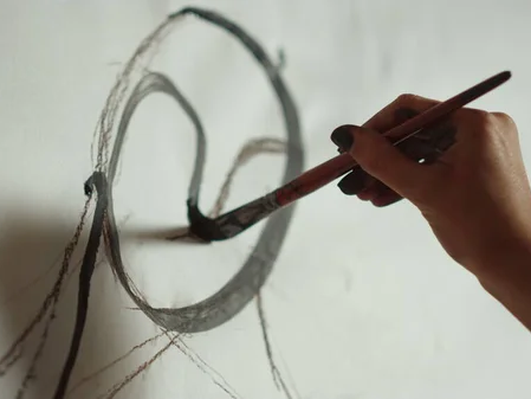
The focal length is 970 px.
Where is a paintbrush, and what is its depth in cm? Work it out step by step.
Pixel: (329, 171)
Opposite edges: (199, 237), (509, 76)
Size in the image = sqrt((509 - 199)**2 + (237 - 76)**2) = 349 px
Actual size ~ 20.5 cm
Distance = focal length * actual size / size in the image = 970 * 20.5 / 349 = 57.0 cm
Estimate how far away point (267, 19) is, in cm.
67.2
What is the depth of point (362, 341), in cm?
64.7
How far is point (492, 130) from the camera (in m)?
0.518
